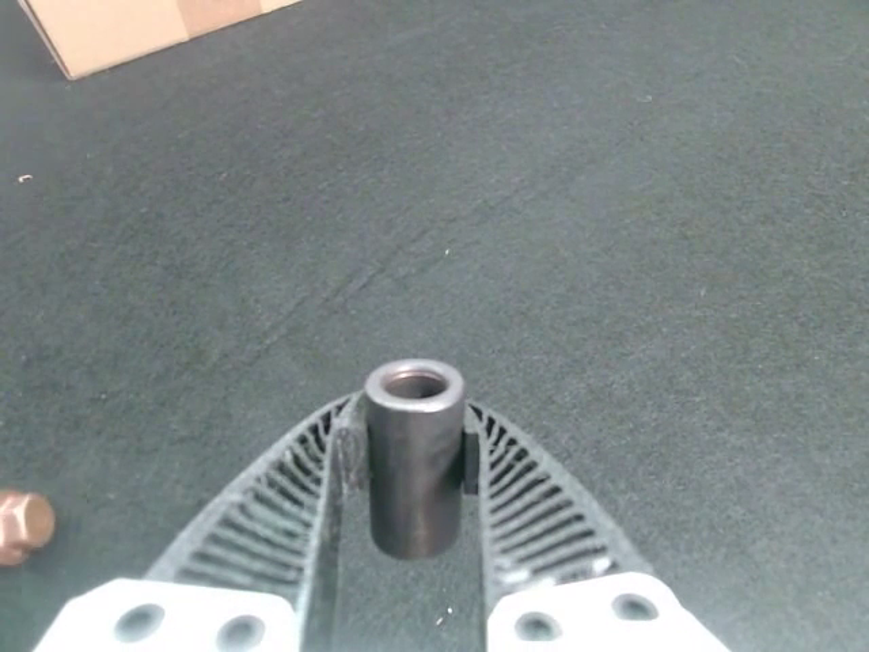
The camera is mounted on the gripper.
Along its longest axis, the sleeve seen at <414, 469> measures 1.6 inches.
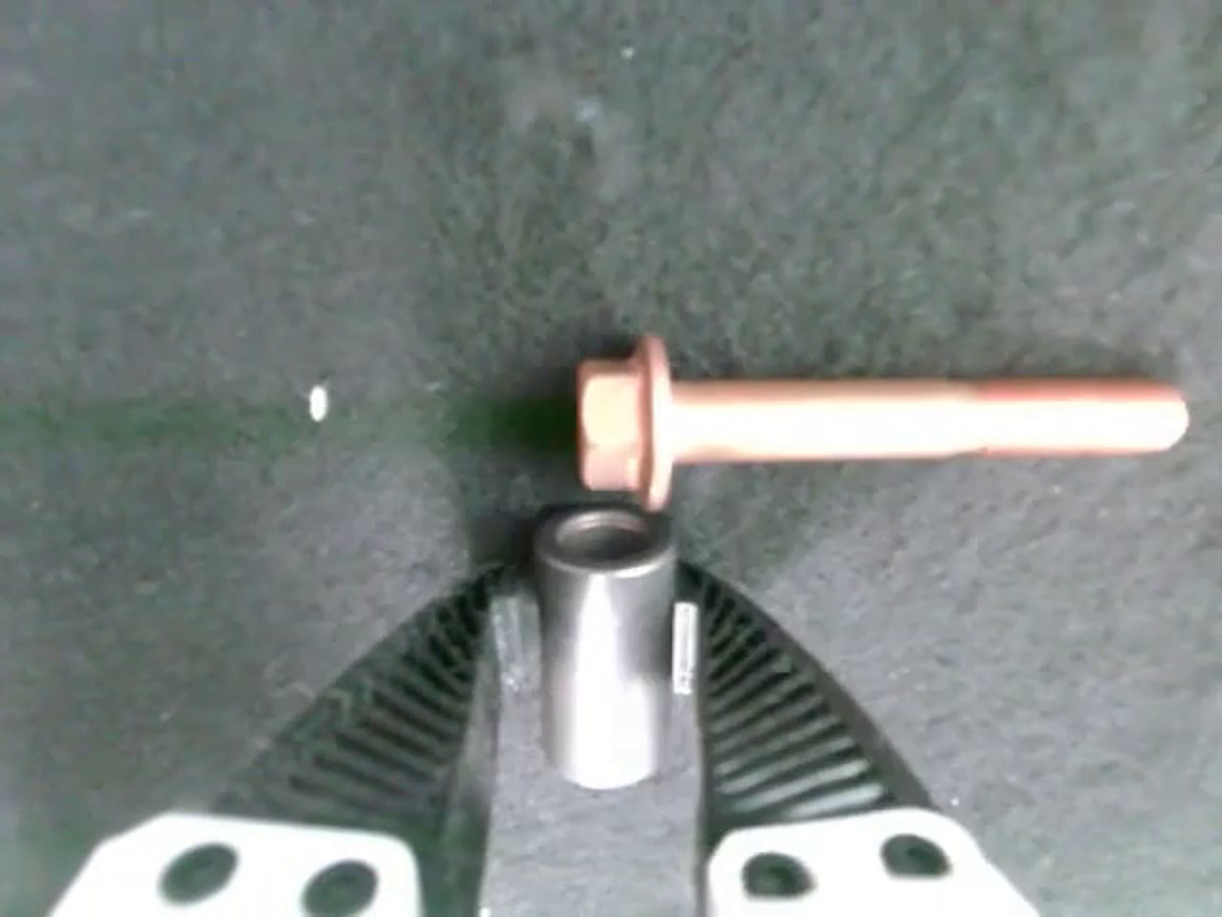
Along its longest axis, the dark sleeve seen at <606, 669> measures 1.7 inches.
